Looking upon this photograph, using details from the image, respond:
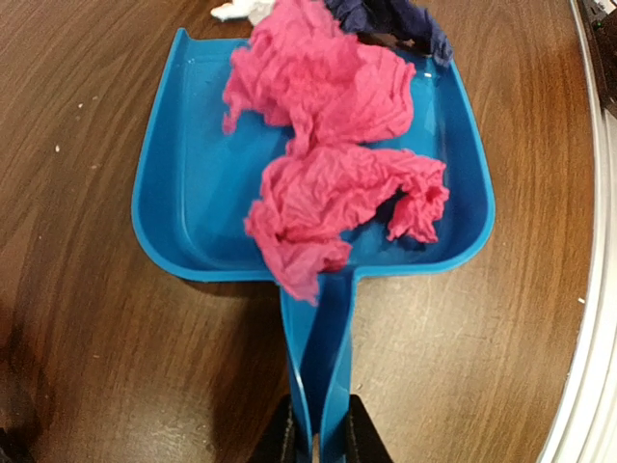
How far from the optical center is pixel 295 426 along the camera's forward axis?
0.239 feet

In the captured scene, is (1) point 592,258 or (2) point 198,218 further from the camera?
(1) point 592,258

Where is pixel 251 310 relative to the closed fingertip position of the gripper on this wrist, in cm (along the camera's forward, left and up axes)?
(1.7, 2.4, 2.9)

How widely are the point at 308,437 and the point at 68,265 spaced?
0.348ft

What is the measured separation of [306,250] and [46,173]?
0.387ft

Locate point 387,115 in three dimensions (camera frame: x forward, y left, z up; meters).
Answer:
(0.100, -0.023, 0.042)

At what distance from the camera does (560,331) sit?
0.432 feet

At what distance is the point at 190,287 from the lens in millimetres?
108

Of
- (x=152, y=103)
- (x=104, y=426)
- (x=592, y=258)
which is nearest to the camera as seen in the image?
(x=104, y=426)

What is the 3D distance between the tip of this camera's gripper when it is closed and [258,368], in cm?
2.7

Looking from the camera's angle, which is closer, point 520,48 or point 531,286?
point 531,286

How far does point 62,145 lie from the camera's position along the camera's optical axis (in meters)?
0.11

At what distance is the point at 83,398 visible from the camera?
93 mm

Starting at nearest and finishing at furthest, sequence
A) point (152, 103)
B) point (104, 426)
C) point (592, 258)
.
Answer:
point (104, 426), point (152, 103), point (592, 258)

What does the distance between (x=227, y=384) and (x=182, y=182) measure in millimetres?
75

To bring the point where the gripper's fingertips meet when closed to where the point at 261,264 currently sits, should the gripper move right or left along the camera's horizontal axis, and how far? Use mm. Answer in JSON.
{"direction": "left", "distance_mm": 20}

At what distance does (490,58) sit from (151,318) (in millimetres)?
219

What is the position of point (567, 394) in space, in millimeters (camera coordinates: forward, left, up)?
(127, -137, -84)

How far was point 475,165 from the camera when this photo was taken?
0.10 m

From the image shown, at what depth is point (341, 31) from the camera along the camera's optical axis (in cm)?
11.2

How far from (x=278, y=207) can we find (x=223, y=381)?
0.211ft

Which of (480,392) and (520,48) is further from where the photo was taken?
(520,48)

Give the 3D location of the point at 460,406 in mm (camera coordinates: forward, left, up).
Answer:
(117, -61, -70)

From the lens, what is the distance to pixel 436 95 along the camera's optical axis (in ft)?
0.42

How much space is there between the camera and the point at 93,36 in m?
0.12

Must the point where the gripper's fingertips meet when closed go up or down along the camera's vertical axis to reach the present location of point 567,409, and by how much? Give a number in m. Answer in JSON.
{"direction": "down", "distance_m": 0.040}

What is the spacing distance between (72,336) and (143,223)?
0.06 metres
